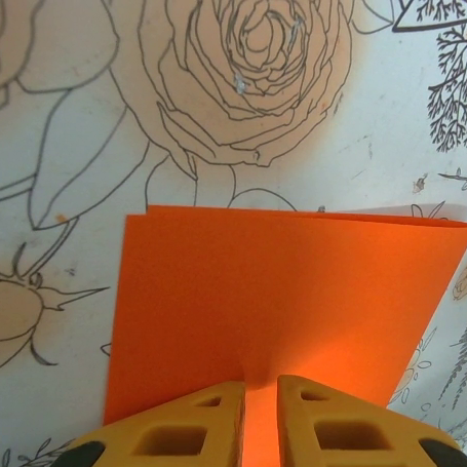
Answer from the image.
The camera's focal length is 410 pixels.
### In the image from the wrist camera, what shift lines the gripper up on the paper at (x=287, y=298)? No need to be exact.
0 inches right / 1 inch up

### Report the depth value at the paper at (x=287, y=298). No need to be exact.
3 inches

